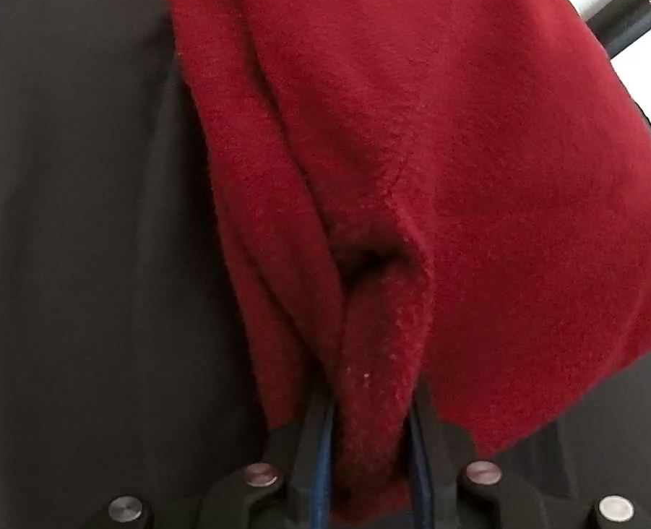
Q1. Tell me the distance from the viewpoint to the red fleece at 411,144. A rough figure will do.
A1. Somewhere near 109 millimeters.

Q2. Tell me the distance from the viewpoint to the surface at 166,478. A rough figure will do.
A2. Somewhere near 101 millimeters.

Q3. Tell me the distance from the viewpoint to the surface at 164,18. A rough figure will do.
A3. Somewhere near 164 millimeters.

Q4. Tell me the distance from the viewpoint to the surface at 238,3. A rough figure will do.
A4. Somewhere near 127 millimeters.

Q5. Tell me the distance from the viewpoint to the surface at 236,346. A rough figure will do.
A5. Somewhere near 126 millimeters.

